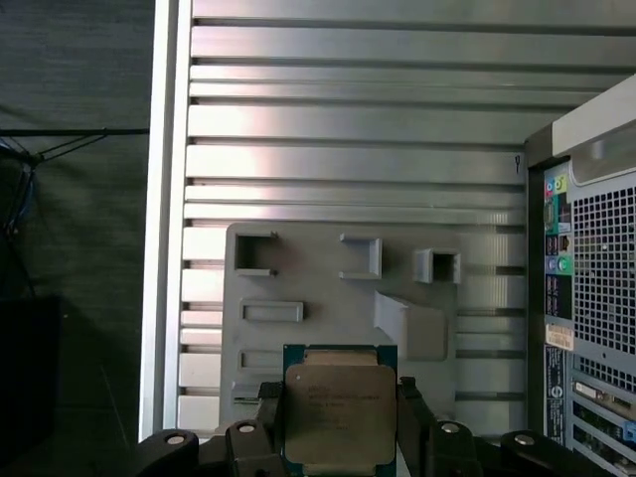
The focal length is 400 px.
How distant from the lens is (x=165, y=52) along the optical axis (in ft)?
1.26

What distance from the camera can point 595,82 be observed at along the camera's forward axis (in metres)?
0.38

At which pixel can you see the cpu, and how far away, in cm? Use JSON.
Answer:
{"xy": [340, 409], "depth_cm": 15.0}

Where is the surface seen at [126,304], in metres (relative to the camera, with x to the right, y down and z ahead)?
(-0.587, 0.192, 1.216)

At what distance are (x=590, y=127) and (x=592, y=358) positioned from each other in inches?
6.67

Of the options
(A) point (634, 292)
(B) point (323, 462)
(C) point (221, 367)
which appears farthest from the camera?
(C) point (221, 367)

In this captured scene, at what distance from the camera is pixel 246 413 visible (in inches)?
13.96

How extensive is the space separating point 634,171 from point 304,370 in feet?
0.84

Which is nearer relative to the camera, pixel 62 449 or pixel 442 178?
pixel 442 178

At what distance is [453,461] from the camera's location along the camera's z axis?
94 millimetres

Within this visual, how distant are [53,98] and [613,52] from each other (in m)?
1.47

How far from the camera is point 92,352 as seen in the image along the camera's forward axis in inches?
47.41

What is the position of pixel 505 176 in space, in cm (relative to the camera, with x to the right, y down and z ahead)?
(18.3, -6.4, 38.0)

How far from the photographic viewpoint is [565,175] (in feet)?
1.08

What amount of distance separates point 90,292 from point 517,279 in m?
1.24

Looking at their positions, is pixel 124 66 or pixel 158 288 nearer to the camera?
pixel 158 288

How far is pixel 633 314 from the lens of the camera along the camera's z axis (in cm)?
26.0

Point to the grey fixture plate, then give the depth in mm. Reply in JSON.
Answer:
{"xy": [328, 273], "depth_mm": 369}

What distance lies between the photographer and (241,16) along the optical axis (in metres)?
0.39
